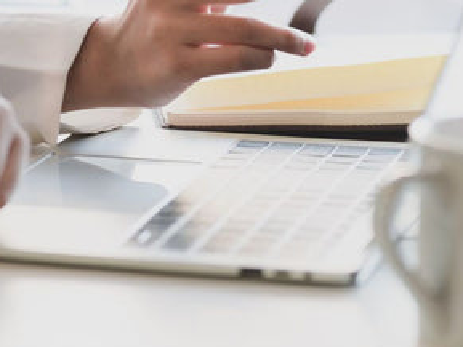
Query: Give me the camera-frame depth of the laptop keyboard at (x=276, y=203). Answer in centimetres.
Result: That's 107.4 centimetres.
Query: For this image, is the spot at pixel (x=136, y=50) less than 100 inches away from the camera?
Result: Yes
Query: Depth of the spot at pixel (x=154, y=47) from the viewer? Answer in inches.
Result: I'd estimate 48.7 inches.
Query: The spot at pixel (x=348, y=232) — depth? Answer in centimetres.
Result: It's about 102.5 centimetres away.
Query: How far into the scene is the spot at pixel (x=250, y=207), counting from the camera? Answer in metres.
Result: 1.070 metres from the camera.
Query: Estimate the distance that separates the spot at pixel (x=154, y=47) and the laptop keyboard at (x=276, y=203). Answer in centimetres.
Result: About 19.4 centimetres, straight-line.
